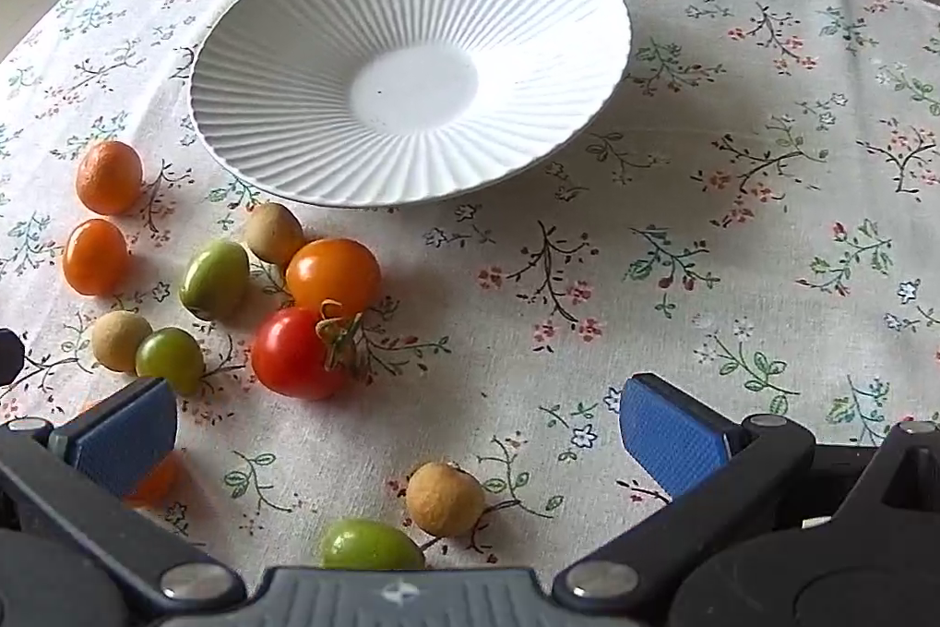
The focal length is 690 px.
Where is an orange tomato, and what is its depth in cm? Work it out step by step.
Position in the image: (328, 271)
Opposite edges: (289, 265), (380, 285)
Span in pixels = √((380 - 289)² + (285 - 265)²) = 93 px
Physical span ≈ 3.6 cm
Distance = focal length × physical span / span in pixels = 690 × 3.6 / 93 = 26.7 cm
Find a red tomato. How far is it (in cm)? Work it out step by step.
Position in the image: (288, 358)
Opposite edges: (270, 316), (321, 399)
Span in pixels = √((321 - 270)² + (399 - 316)²) = 97 px
Physical span ≈ 3.4 cm
Distance = focal length × physical span / span in pixels = 690 × 3.4 / 97 = 24.2 cm
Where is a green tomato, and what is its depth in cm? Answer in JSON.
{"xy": [170, 354], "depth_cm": 25.0}
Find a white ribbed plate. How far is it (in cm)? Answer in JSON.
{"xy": [415, 62], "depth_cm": 34.9}
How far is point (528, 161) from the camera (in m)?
0.246
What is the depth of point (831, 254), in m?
0.249
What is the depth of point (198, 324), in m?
0.281
